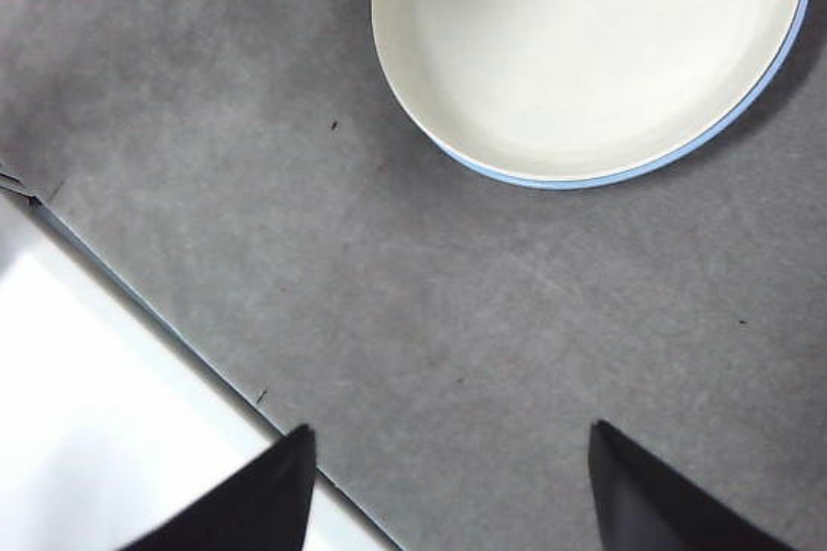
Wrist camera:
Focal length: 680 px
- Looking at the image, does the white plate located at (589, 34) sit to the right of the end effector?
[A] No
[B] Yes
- [B] Yes
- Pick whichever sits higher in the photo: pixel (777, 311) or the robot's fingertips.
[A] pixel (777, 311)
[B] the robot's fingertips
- [A] pixel (777, 311)
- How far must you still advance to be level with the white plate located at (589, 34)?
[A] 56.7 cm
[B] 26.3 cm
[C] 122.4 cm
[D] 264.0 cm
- [B] 26.3 cm
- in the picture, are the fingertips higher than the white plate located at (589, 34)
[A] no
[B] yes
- [A] no
